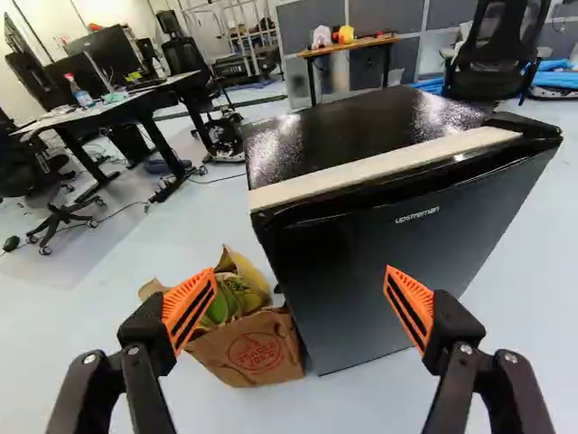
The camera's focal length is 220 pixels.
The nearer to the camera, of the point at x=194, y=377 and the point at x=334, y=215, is the point at x=334, y=215.
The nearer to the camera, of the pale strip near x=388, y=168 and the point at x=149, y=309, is the point at x=149, y=309.
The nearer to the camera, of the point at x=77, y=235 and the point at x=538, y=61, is the point at x=538, y=61.
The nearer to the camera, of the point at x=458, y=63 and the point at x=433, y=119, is the point at x=433, y=119.
